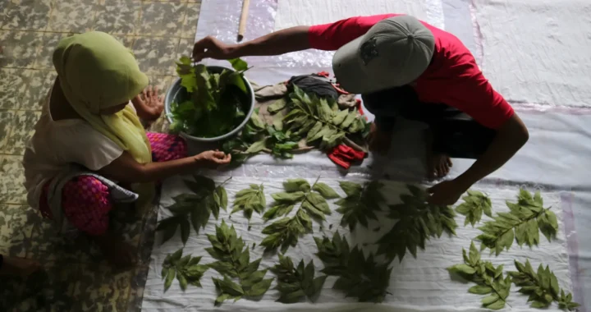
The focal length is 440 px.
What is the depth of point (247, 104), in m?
1.479
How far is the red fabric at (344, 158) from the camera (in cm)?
153.1
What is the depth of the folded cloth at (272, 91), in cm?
163.7
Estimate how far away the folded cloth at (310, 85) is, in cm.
161.9
